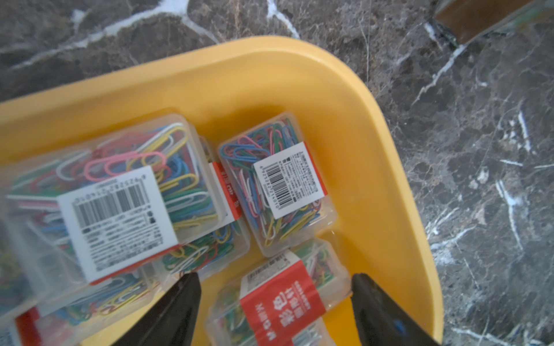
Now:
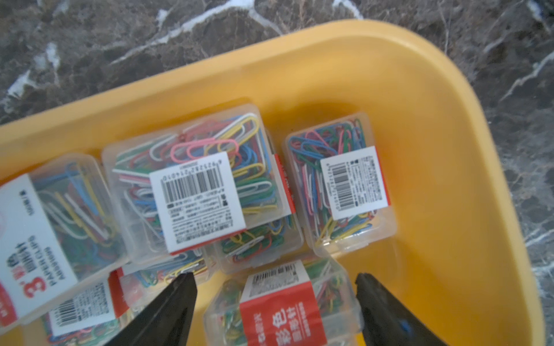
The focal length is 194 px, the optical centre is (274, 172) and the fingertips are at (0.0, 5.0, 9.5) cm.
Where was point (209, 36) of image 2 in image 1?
[138, 41]
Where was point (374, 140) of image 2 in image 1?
[302, 136]
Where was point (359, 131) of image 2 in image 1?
[290, 129]
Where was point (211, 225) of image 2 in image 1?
[137, 246]
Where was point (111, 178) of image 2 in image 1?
[6, 206]
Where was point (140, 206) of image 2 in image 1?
[52, 234]
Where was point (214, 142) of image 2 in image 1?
[138, 156]
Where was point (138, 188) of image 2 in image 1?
[47, 214]
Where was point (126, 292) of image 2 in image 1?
[45, 337]
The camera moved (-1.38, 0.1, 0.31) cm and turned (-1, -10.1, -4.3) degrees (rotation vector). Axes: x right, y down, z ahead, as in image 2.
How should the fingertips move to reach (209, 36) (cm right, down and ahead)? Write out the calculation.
Match in image 1: (138, 41)
Lens distortion: small
With the camera's turn undone = (138, 41) rotated by (1, 10.1, 4.3) degrees = (192, 41)
Shift in x = 192 - 209 = -17 px
Pixels from centre = 192 - 274 = -82 px
Depth = (focal length × move right - pixels from centre × move ahead) / shift = (194 × (-1.38) - (-82) × 0.31) / (-17) = (-267.72 - (-25.42)) / (-17) = -242.3 / (-17) = 14.3 cm
Right of the camera ≈ -4.8 cm
Down from the camera ≈ -9.5 cm
From the fingertips = (right, down, depth) - fingertips = (-4.8, -9.5, 14.3) - (0.0, 5.0, 9.5) = (-4.8, -14.5, 4.8) cm
Between the fingers? no
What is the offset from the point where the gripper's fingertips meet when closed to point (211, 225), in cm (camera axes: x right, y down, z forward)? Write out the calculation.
Match in image 1: (137, 246)
Lens distortion: small
With the camera's turn undone = (137, 246) rotated by (1, 10.1, 4.3) degrees = (179, 227)
Shift in x = 179 - 211 = -32 px
Pixels from centre = 179 - 274 = -95 px
Depth = (focal length × move right - pixels from centre × move ahead) / shift = (194 × (-1.38) - (-95) × 0.31) / (-32) = (-267.72 - (-29.45)) / (-32) = -238.27 / (-32) = 7.4 cm
Right of the camera = (x - centre x) × depth / focal length = (211 - 274) × 7.4 / 194 = -2.4 cm
Down from the camera = (y - centre y) × depth / focal length = (225 - 172) × 7.4 / 194 = 2.0 cm
From the fingertips = (right, down, depth) - fingertips = (-2.4, 2.0, 7.4) - (0.0, 5.0, 9.5) = (-2.4, -3.0, -2.1) cm
Between the fingers? no
